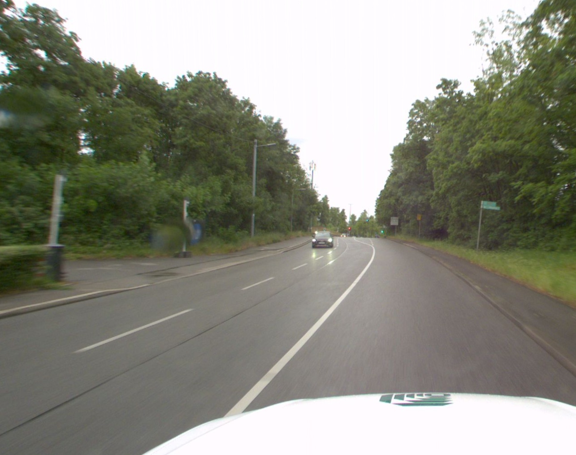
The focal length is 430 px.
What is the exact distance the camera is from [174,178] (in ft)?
113

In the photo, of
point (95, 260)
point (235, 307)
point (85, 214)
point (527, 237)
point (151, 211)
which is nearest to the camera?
point (235, 307)

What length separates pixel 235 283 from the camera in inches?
538

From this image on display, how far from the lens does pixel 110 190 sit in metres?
24.2

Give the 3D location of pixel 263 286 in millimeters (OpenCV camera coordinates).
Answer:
(-531, 1617, 12708)

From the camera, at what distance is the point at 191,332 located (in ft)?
23.8

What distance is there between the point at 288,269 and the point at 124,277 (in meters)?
5.44

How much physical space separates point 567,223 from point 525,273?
402 inches

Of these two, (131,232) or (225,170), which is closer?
(131,232)

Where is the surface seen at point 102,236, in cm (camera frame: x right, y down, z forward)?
(-852, 43, 2471)

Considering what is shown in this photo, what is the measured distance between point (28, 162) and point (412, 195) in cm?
3366

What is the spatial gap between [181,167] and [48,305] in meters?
24.7

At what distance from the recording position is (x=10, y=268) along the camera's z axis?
1170 centimetres

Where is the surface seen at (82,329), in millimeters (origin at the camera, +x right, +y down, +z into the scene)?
(-3072, 1606, 8121)

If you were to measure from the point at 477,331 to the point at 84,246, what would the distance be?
21.6 metres

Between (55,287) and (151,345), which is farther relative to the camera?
(55,287)

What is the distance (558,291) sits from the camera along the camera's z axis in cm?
804

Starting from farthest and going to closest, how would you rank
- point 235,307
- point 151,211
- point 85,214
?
point 151,211 > point 85,214 > point 235,307

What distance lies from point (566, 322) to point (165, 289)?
10.2 meters

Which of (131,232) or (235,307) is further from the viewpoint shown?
(131,232)

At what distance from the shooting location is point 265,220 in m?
50.0

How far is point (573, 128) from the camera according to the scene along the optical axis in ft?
66.9

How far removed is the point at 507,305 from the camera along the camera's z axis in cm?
744
